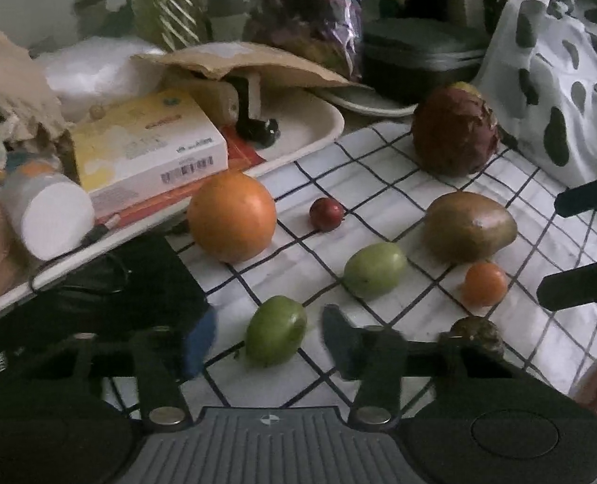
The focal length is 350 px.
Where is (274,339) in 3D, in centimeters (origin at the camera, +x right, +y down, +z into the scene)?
(-1.1, 4.6, 15.8)

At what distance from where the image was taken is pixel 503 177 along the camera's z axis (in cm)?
28.1

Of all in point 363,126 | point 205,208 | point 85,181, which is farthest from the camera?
point 363,126

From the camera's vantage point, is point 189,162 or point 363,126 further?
point 363,126

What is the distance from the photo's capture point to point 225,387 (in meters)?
0.16

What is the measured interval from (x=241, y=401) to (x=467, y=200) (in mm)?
178

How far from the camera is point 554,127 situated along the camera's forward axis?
281 mm

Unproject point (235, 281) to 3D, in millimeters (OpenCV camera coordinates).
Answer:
(-37, 23, 202)

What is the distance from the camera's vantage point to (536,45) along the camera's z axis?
294 millimetres

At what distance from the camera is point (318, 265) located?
0.21 metres

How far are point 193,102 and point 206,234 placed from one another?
14.9cm

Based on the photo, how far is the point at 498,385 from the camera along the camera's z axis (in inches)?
2.57

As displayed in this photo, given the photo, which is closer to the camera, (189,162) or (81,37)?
(189,162)

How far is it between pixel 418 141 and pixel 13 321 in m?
0.32

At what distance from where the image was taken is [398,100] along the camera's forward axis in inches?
13.43

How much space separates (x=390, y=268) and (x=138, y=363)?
0.14 m

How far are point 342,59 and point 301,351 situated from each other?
283mm

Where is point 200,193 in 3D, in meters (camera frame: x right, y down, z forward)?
(-0.053, -0.027, 0.184)

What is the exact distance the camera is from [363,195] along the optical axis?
257 mm

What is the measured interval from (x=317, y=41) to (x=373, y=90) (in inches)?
3.17

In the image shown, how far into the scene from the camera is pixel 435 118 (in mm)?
247

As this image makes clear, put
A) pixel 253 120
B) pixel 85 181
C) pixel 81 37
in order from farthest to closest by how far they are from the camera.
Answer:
1. pixel 81 37
2. pixel 253 120
3. pixel 85 181

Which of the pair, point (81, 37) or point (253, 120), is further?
point (81, 37)
